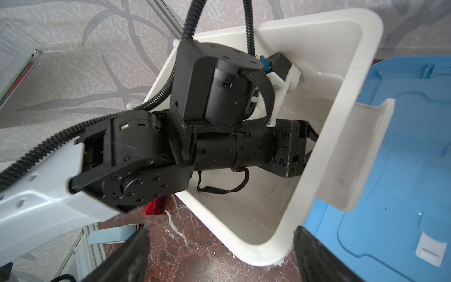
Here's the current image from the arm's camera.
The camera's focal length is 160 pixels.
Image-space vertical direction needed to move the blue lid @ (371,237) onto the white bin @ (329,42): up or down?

Up

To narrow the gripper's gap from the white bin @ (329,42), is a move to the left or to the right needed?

Right

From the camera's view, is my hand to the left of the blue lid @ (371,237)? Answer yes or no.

Yes

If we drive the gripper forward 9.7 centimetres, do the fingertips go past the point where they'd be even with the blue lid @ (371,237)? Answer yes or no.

Yes

